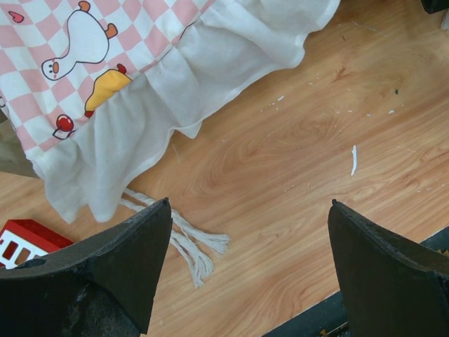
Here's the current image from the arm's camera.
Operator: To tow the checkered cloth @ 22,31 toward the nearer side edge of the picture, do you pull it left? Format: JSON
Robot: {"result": "yes"}
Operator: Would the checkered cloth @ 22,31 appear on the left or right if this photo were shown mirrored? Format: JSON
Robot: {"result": "right"}
